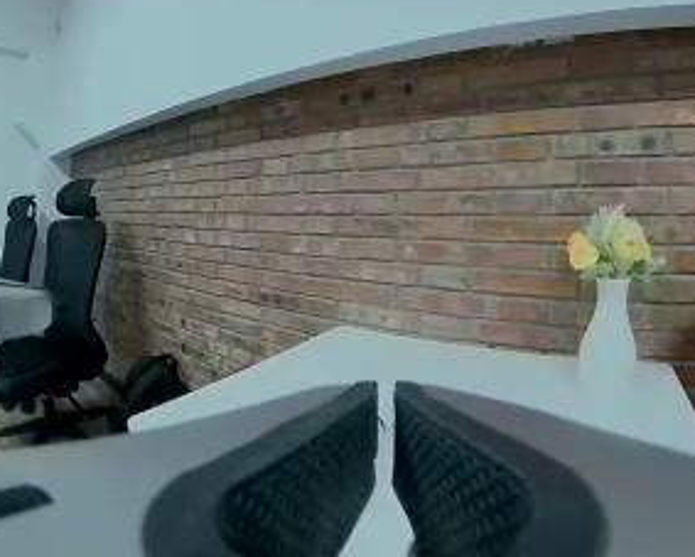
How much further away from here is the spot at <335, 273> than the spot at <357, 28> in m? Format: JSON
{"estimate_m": 0.316}
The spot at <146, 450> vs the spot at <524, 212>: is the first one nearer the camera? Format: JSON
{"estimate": true}
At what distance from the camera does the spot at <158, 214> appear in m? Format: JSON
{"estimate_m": 1.548}
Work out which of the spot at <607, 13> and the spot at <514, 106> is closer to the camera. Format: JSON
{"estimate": "spot at <607, 13>"}
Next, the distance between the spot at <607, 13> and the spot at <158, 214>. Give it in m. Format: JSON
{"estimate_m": 1.709}
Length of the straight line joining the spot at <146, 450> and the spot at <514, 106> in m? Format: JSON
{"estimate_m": 0.831}
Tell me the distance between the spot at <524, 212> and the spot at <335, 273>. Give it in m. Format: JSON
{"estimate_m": 0.526}
